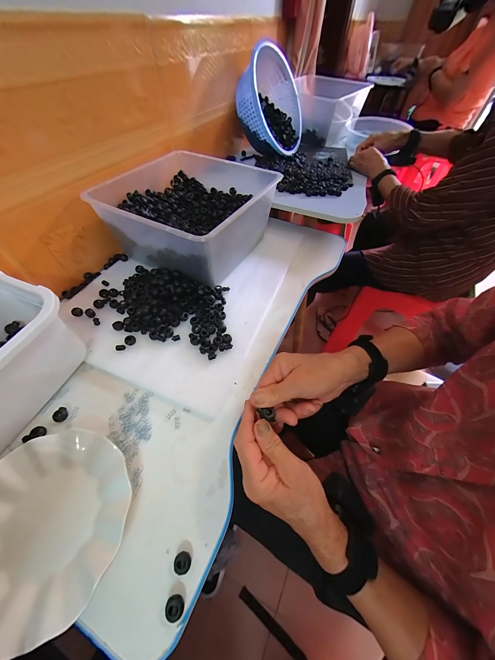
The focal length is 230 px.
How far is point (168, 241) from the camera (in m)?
0.46
